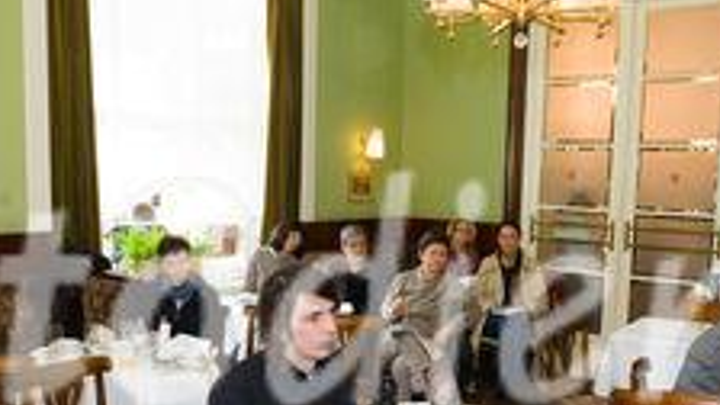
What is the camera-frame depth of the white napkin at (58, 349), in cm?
403.9
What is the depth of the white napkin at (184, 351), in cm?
406.6
